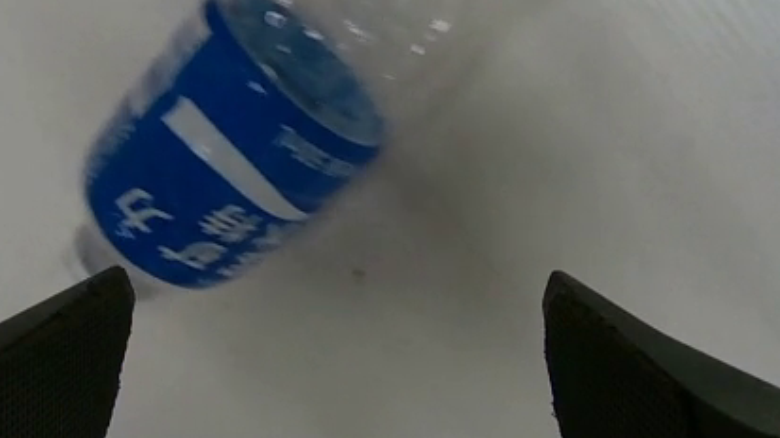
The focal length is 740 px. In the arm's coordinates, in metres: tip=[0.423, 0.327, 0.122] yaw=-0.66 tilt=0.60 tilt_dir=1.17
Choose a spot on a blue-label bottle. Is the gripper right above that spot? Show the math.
Blue-label bottle: pixel (312, 87)
Going straight down, the gripper lands at: (404, 160)
Error right in the picture ≈ -0.017 m
Error up in the picture ≈ 0.032 m
Picture right, in the arm's axes = (cos(yaw), sin(yaw)) = (cos(-0.66), sin(-0.66)) = (0.790, -0.613)
Picture up, in the arm's axes = (-sin(yaw), cos(yaw)) = (0.613, 0.790)
Move = error right × picture right + error up × picture up = -0.017 × (0.790, -0.613) + 0.032 × (0.613, 0.790) = (0.006, 0.036) m
New position = tip + move = (0.423, 0.327) + (0.006, 0.036) = (0.429, 0.363) m
Length of the move = √(0.006² + 0.036²) = 0.036 m
Lined up (within 0.02 m)? 0.036 ≥ 0.02, so no
